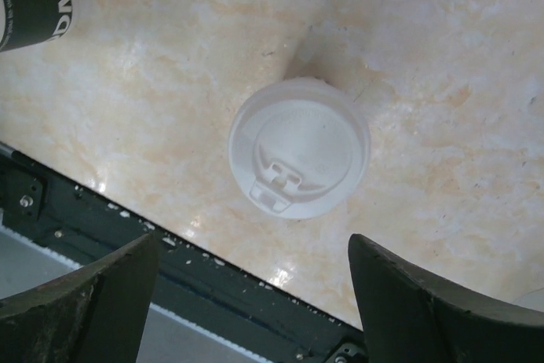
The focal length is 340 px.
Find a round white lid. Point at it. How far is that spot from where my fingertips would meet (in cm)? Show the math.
Where the fingertips would meet: at (253, 238), depth ≈ 14.9 cm
Round white lid: at (300, 133), depth ≈ 19.8 cm
Ahead = object depth - fingertip depth = 19.8 - 14.9 = 4.9 cm
Right of the fingertips ≈ 2.6 cm
Down from the fingertips ≈ -5.4 cm
Straight-line distance = √(ahead² + right² + down²) = √(4.9² + 2.6² + (-5.4)²) = 7.7 cm
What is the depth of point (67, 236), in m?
0.427
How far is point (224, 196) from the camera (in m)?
0.370
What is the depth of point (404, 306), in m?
0.091
